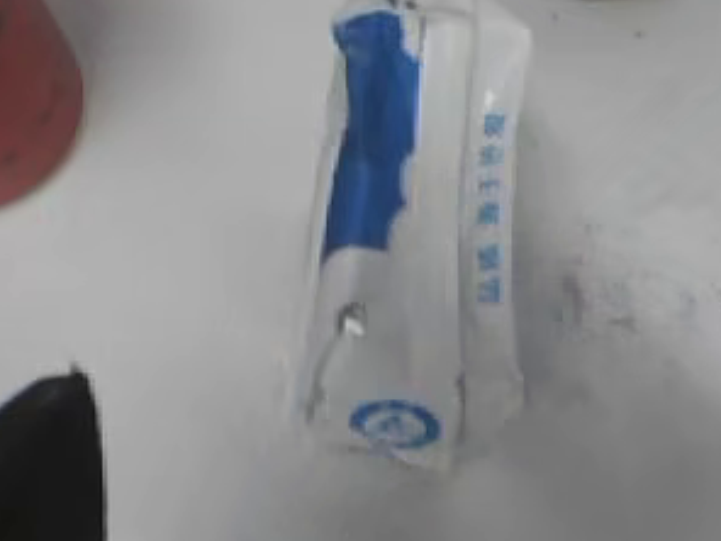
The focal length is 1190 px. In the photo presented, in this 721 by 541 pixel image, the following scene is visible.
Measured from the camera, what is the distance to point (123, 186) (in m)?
0.30

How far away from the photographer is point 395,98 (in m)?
0.19

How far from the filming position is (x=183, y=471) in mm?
269

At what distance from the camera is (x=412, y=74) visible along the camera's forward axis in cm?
19.3

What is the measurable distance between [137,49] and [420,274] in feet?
0.48

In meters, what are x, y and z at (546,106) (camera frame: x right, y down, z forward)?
(0.046, -0.040, 0.288)

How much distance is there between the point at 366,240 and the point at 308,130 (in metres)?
0.12

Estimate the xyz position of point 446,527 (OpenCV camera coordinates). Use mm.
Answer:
(18, 54, 257)

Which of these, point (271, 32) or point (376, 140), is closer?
point (376, 140)

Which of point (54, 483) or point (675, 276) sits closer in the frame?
point (54, 483)

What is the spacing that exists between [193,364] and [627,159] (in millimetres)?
114

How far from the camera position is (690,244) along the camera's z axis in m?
0.28

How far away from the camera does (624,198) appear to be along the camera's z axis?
0.28m

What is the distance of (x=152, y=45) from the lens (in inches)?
12.09

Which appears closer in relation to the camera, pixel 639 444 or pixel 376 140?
pixel 376 140

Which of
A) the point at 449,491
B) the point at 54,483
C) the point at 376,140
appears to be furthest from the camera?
the point at 449,491

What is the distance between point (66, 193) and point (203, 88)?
42 millimetres

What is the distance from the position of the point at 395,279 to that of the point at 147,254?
0.12 metres

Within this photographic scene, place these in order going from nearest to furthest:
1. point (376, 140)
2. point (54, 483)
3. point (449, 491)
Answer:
point (54, 483)
point (376, 140)
point (449, 491)

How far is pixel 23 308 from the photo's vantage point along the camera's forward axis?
0.29 m

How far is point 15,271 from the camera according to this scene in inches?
11.48

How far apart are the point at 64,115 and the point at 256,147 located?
0.154ft

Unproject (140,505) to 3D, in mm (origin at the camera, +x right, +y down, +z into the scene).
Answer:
(-47, 49, 265)
